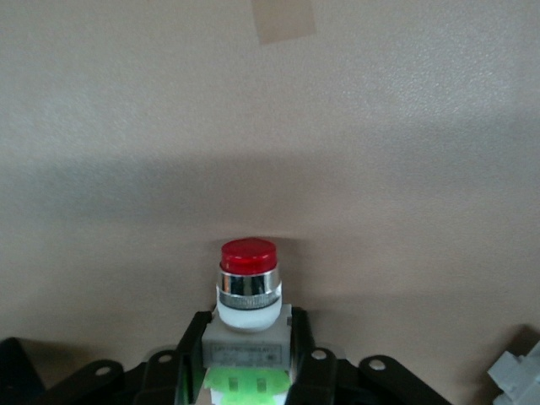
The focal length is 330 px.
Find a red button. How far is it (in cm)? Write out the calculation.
Position in the image: (250, 256)
Edge pixels: (222, 256), (276, 256)
Apparent size = 276 - 222 = 54 px
True size: about 2.2 cm
Distance from the camera = focal length * true size / apparent size = 330 * 2.2 / 54 = 13.4 cm
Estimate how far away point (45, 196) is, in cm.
15.2
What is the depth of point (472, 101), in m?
0.133
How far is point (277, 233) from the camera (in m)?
0.149
